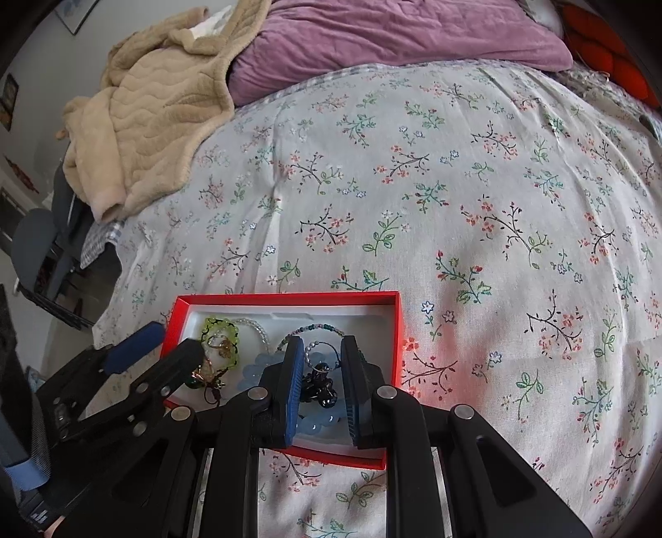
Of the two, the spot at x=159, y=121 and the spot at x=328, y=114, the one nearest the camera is the spot at x=328, y=114.
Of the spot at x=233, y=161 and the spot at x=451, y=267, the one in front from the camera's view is the spot at x=451, y=267.
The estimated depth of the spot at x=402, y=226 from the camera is 20.8 centimetres.
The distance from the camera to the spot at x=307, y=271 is 22.6 centimetres.
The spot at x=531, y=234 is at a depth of 15.6 centimetres.
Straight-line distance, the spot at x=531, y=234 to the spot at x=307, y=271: 20.1 centimetres.
